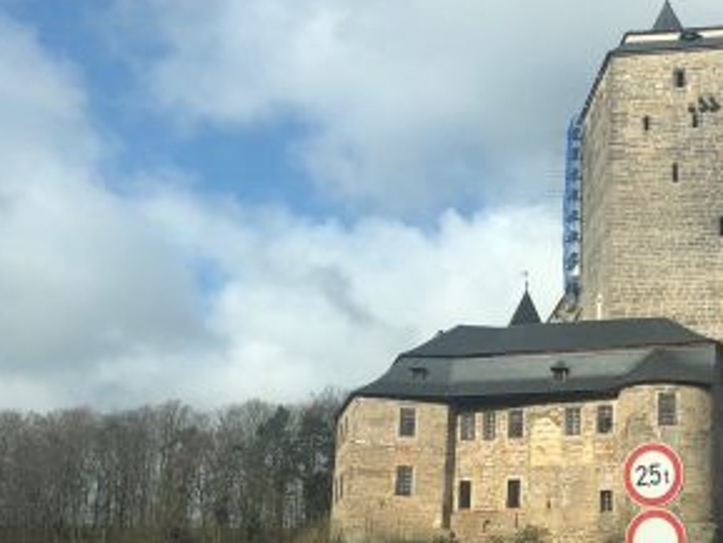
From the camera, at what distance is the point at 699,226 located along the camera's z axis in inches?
2201

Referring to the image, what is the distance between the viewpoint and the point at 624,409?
4783 cm

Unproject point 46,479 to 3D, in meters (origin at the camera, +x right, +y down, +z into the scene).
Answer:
(-17.35, 11.56, 73.19)

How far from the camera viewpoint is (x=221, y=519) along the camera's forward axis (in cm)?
6932

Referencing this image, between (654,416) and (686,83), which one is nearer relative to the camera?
(654,416)

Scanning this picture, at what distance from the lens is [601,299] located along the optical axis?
2278 inches

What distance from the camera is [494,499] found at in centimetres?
5042

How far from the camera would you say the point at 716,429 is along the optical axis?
4766cm

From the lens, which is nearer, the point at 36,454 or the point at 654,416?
the point at 654,416

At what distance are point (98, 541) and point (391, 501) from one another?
24.9m

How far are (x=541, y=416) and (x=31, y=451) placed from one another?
35957 millimetres

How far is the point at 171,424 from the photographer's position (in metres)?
76.8

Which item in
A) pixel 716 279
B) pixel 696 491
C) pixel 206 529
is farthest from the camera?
pixel 206 529

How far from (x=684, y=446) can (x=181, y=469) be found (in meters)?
34.6

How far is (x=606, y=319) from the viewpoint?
55.6m

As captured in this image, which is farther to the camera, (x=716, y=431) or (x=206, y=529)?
(x=206, y=529)

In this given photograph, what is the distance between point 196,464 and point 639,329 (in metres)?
30.7

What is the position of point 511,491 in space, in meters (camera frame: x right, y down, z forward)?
(5.90, 8.68, 50.21)

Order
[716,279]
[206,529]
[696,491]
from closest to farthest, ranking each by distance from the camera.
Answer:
[696,491], [716,279], [206,529]

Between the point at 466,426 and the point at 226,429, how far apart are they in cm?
2709

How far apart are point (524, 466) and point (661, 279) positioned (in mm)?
11352

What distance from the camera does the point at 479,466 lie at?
5100 centimetres

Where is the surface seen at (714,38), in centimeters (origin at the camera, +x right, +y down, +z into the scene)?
(1602, -1060, 5811)
